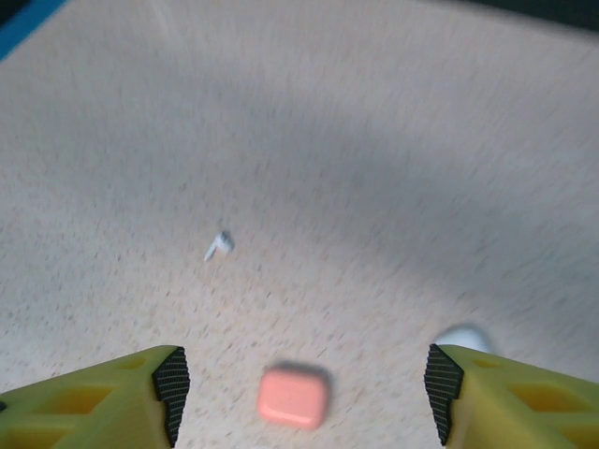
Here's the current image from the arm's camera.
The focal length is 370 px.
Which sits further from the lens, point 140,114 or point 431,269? Point 140,114.
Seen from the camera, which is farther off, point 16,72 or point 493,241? Point 16,72.
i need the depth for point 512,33 Roughly 46.6 centimetres.
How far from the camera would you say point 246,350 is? Roughly 34.2 centimetres.
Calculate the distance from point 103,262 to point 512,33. Roughly 56.9 centimetres.
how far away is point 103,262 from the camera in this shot Roughly 39.3 centimetres.
